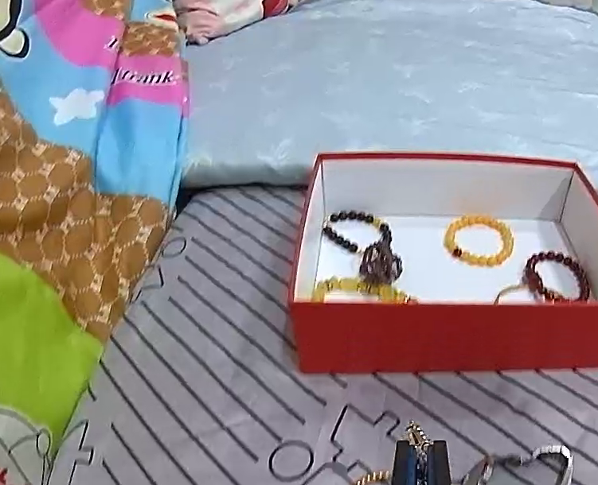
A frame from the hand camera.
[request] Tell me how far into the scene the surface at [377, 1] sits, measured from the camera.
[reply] 97.9 cm
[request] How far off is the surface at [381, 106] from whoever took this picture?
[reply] 55.3 cm
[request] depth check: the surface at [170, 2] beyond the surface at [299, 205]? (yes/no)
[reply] yes
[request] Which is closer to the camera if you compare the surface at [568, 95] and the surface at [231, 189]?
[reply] the surface at [231, 189]
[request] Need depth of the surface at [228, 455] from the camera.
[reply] 26.7 cm
